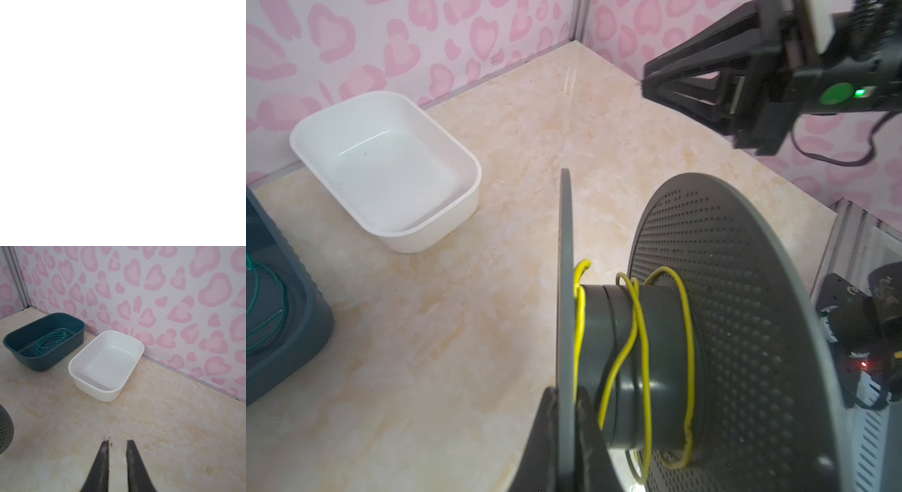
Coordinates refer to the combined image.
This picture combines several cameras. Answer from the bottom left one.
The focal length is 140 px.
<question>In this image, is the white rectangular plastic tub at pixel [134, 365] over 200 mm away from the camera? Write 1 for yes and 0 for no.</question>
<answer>1</answer>
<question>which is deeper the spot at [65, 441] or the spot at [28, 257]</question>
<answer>The spot at [28, 257]</answer>
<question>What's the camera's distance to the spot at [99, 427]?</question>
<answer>337 mm</answer>
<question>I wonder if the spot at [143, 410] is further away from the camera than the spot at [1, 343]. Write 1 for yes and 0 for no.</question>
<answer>0</answer>
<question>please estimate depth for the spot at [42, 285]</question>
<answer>607 mm</answer>
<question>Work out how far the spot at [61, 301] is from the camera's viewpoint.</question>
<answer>608 mm</answer>
